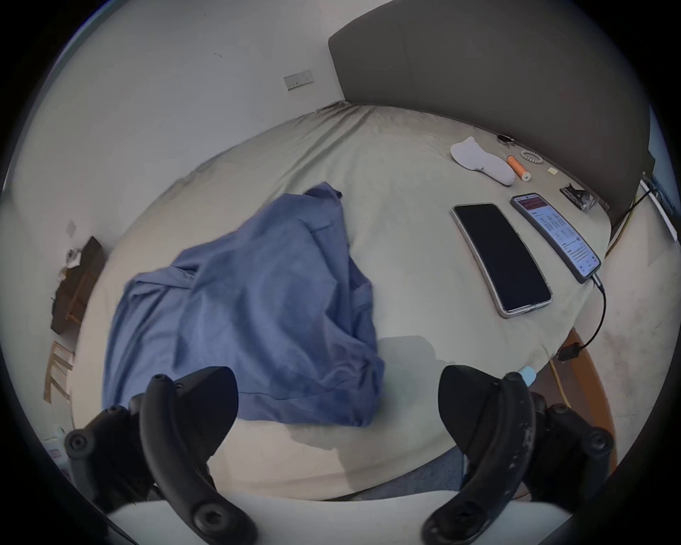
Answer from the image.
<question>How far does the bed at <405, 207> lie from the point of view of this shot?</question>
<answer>25.8 cm</answer>
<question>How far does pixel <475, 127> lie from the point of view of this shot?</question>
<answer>40.8 cm</answer>
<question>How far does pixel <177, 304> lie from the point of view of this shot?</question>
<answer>24.9 cm</answer>
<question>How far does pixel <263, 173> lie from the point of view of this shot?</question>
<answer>47.5 cm</answer>
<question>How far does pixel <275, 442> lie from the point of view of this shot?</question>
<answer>12.6 cm</answer>
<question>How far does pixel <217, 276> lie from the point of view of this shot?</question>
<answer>22.3 cm</answer>
